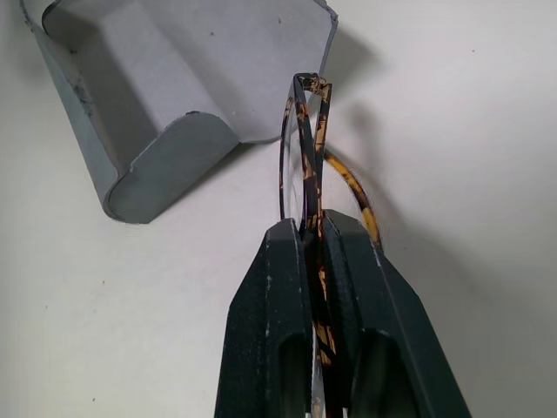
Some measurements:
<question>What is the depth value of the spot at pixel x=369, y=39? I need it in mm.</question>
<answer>169 mm</answer>
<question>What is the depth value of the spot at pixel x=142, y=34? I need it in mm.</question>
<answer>216 mm</answer>
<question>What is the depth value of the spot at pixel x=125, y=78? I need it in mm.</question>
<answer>200 mm</answer>
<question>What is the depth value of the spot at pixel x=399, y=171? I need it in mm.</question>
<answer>136 mm</answer>
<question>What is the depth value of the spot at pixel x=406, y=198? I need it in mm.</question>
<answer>130 mm</answer>
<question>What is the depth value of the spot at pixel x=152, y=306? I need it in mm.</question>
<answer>137 mm</answer>
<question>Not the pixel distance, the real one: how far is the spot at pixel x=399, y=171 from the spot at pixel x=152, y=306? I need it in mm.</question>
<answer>111 mm</answer>
